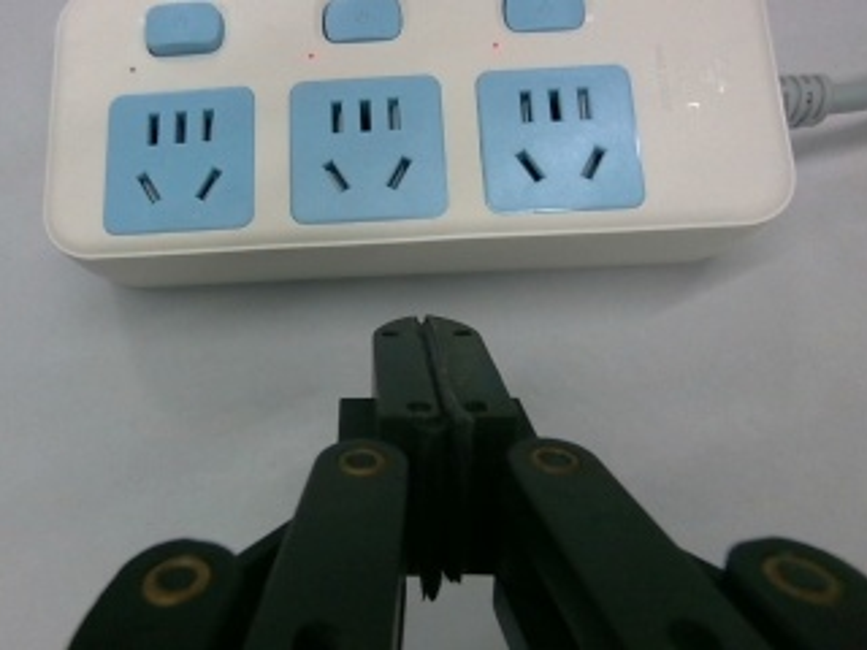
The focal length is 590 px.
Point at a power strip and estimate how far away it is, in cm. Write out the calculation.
Pixel: (315, 139)
Endpoints: (50, 143), (787, 143)
Apparent size = 787 - 50 = 737 px
Actual size ~ 16.5 cm
Depth = focal length * actual size / apparent size = 590 * 16.5 / 737 = 13.2 cm
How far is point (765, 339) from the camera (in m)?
0.15
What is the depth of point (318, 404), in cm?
15.0
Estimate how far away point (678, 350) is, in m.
0.15
